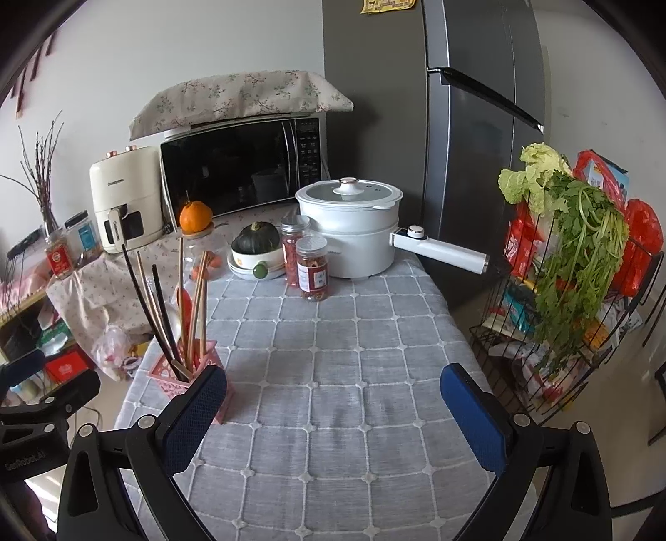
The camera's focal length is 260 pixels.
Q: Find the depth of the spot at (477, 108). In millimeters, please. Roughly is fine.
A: 472
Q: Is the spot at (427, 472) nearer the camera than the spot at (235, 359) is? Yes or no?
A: Yes.
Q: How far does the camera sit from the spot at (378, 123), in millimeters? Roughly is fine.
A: 649
